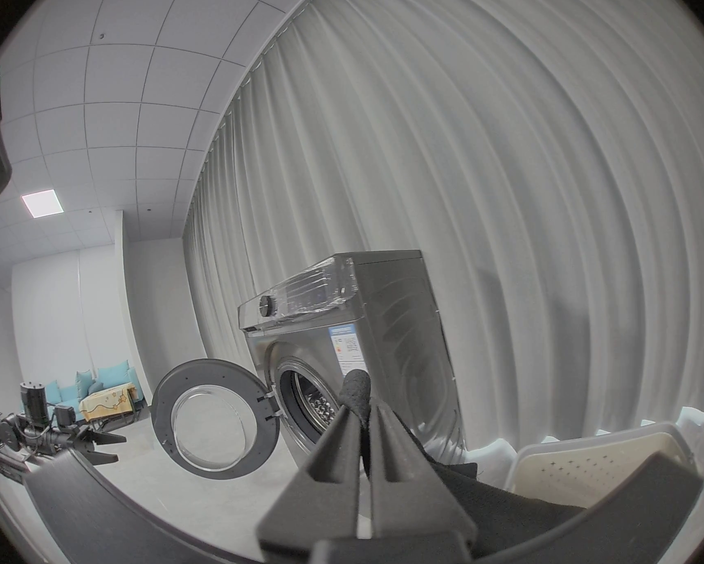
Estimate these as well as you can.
Prompt: What's the camera depth reading for the surface at (281, 464)?
A: 50.5 cm
B: 276.4 cm
C: 89.0 cm
D: 156.9 cm
Response: C

Prompt: How much distance separates the camera from the surface at (264, 302)?
A: 238.4 cm
B: 117.2 cm
C: 57.6 cm
Response: C

Prompt: What's the depth to the surface at (488, 456)?
A: 112.7 cm
B: 60.0 cm
C: 31.9 cm
D: 211.7 cm
Response: B

Prompt: For my depth test, please say which of the surface at (414, 155) and the surface at (194, 374) is the farther object.
A: the surface at (414, 155)
B: the surface at (194, 374)
Response: A

